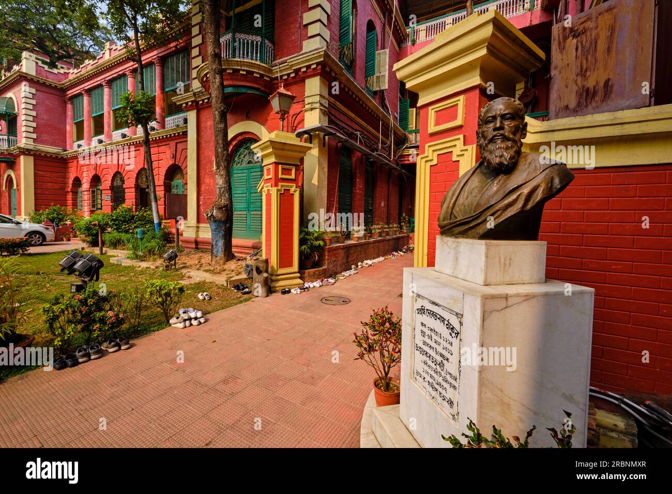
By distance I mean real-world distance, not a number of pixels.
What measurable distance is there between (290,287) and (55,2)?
13.1 meters

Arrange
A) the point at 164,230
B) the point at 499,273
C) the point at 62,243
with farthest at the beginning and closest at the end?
the point at 62,243
the point at 164,230
the point at 499,273

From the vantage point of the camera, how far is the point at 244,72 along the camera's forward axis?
30.1 ft

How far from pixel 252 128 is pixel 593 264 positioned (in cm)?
1009

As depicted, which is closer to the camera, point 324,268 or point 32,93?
point 324,268

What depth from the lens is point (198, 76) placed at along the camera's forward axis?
10.1 metres

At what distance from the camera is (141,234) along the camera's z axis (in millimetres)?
11133

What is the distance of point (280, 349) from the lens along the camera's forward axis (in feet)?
13.2

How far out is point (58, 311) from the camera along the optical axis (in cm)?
367

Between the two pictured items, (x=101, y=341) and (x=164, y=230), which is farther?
(x=164, y=230)

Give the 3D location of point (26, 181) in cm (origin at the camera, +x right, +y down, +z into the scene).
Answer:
(-1930, -408, 1809)

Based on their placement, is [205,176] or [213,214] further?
[205,176]

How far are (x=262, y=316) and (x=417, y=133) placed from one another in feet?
52.5

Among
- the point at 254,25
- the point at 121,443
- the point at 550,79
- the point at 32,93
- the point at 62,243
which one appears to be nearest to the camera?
the point at 121,443

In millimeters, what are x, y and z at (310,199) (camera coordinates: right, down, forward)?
(-794, -1483, 9000)

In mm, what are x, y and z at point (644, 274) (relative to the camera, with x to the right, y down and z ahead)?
(2800, 246, 2635)

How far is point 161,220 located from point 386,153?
1153 centimetres

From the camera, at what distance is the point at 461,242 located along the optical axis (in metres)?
2.04

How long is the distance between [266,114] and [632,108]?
939 cm

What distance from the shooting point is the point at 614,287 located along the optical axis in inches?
108

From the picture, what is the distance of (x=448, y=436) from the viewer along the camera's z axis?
1817mm

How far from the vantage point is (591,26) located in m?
3.00

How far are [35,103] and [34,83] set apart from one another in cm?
117
